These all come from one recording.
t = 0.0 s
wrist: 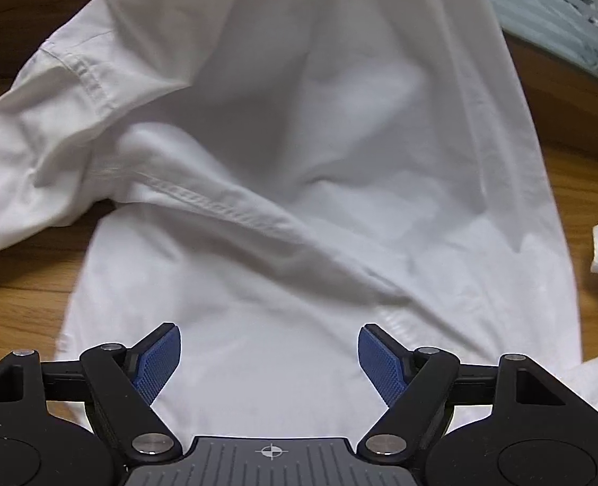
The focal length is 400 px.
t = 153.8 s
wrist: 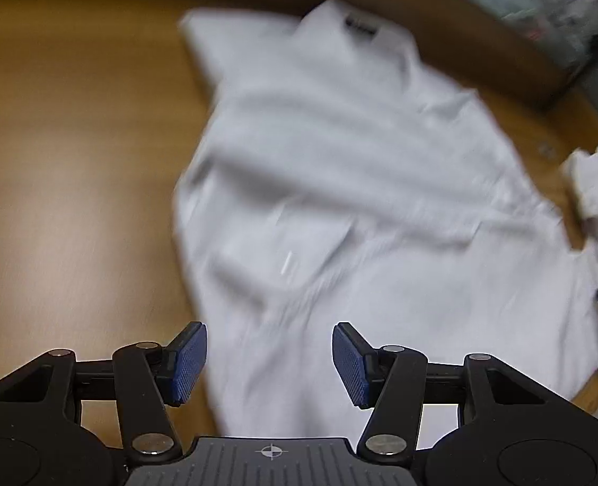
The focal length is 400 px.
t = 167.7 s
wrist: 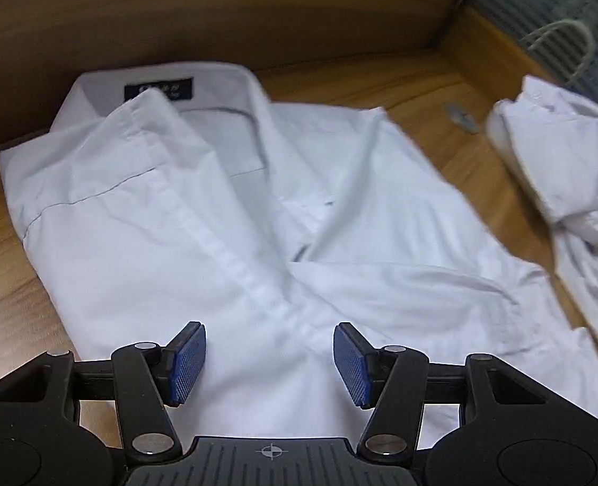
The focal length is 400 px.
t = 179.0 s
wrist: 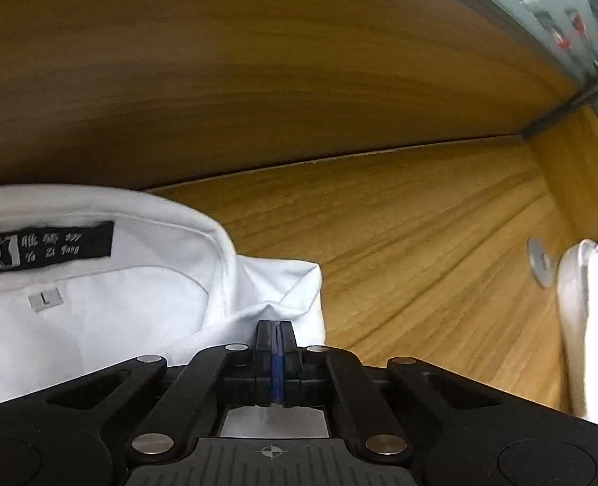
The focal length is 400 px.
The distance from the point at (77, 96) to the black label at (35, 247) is 57 mm.
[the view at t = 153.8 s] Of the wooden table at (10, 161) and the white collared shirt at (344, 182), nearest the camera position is the wooden table.
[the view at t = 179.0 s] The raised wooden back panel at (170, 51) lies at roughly 99 mm from the camera.
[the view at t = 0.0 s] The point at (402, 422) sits 76 mm from the camera.
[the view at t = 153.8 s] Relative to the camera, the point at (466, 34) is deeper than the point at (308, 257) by 306 mm.
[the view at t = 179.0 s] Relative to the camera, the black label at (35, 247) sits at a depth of 116 mm.
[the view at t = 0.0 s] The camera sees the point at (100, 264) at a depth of 258 mm.
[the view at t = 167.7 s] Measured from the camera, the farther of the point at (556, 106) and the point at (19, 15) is the point at (556, 106).
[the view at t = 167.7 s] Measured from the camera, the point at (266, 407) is 179 mm away.
